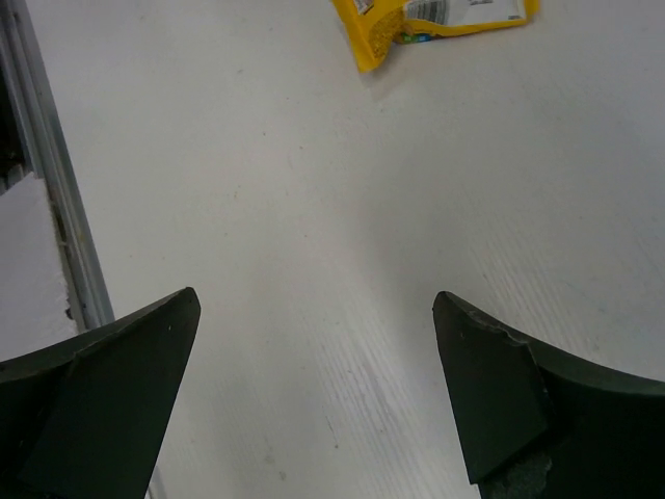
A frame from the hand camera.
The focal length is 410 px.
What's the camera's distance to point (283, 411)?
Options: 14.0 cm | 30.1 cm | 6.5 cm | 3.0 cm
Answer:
30.1 cm
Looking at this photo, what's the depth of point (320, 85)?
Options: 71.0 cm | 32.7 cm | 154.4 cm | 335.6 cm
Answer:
32.7 cm
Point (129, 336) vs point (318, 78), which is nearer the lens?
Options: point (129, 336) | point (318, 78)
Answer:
point (129, 336)
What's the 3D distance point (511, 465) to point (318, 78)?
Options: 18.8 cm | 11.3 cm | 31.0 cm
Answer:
31.0 cm
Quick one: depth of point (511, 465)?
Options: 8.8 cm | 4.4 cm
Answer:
8.8 cm
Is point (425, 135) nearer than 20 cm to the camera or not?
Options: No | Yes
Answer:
No
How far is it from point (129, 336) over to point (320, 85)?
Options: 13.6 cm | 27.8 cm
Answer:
27.8 cm
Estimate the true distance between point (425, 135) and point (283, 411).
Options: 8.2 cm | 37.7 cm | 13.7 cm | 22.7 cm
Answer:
22.7 cm
